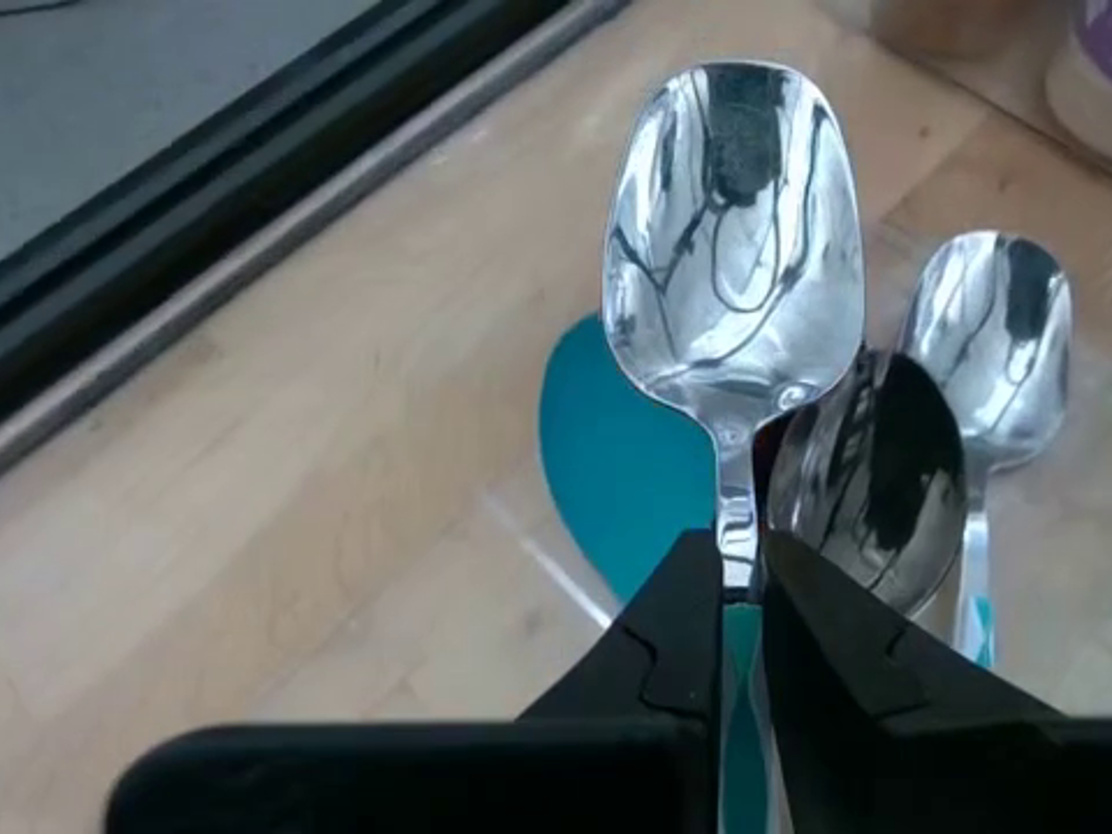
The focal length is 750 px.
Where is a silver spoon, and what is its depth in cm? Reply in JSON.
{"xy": [733, 265], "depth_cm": 11.1}
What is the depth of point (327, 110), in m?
0.197
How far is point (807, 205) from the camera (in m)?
0.113
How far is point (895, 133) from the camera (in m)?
0.205
